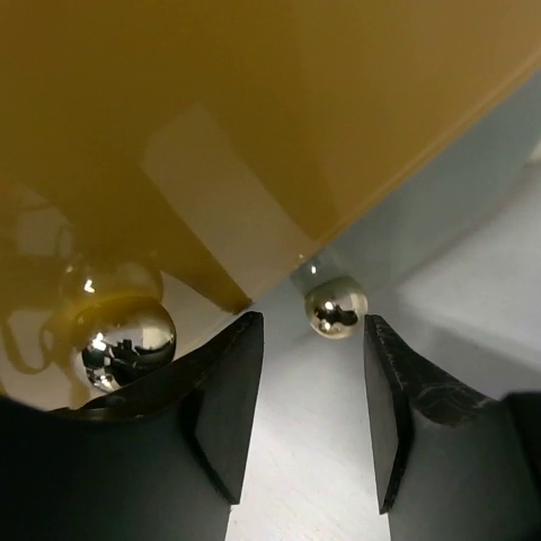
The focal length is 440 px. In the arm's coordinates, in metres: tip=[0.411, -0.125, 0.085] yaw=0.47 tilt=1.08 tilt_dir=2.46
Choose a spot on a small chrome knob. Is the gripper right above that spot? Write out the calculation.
Small chrome knob: at (336, 308)
Where the gripper would land: (311, 324)
Gap right in the image ≈ 0.001 m
Gap up in the image ≈ 0.005 m
Image right, in the arm's axes = (cos(yaw), sin(yaw)) = (cos(0.47), sin(0.47)) = (0.892, 0.453)
Image up, in the arm's axes = (-sin(yaw), cos(yaw)) = (-0.453, 0.892)
Move = gap right × image right + gap up × image up = 0.001 × (0.892, 0.453) + 0.005 × (-0.453, 0.892) = (-0.001, 0.005) m
New position = tip + move = (0.411, -0.125) + (-0.001, 0.005) = (0.410, -0.120) m
Length of the move = √((-0.001)² + 0.005²) = 0.005 m
Lined up (within 0.02 m)? 0.005 < 0.02, so yes
